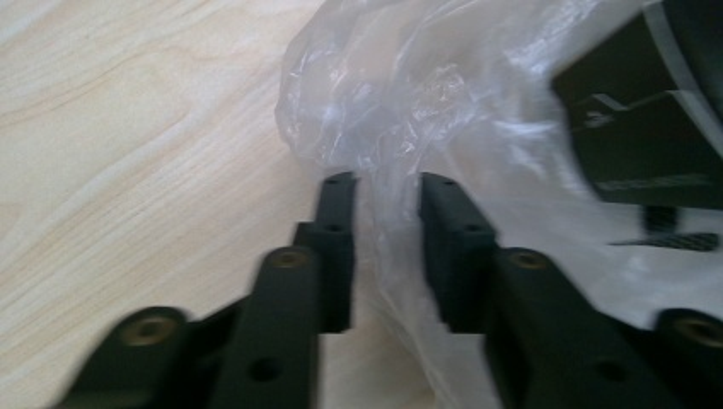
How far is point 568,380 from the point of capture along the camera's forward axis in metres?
0.048

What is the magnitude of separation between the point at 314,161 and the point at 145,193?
6.5cm

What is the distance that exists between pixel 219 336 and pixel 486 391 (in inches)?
3.19

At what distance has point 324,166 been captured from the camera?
0.373ft

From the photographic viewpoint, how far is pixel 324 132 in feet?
0.370

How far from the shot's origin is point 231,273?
13.0 cm

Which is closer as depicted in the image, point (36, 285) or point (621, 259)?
point (621, 259)

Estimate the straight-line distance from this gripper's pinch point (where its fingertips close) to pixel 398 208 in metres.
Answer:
0.002

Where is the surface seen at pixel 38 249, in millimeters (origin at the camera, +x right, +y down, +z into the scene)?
(-118, 16, 134)

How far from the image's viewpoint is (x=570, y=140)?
0.332 ft

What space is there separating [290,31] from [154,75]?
5.2 centimetres

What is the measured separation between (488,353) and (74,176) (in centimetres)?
14.9

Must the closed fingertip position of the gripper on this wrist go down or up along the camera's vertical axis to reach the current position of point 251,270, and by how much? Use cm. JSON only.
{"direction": "down", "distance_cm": 2.1}

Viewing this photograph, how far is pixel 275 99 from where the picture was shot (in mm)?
127

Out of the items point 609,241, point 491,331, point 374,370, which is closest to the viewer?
point 491,331

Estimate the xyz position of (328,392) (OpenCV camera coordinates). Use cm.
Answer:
(-1.2, 6.5, 12.7)

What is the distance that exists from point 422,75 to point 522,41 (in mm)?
30

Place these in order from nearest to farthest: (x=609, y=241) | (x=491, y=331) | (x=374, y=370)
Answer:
(x=491, y=331) < (x=609, y=241) < (x=374, y=370)

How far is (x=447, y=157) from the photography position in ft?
0.366

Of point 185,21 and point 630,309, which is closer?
point 630,309

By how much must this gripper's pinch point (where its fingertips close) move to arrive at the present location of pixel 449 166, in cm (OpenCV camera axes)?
(1.7, -1.4, 0.0)

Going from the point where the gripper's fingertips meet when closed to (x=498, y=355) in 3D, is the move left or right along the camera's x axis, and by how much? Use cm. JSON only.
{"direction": "right", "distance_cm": 1.7}

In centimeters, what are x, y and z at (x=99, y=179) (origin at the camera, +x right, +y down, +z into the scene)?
(-9.5, -0.9, 13.3)

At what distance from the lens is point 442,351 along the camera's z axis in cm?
10.9

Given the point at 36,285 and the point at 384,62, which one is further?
the point at 36,285

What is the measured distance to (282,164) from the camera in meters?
0.129
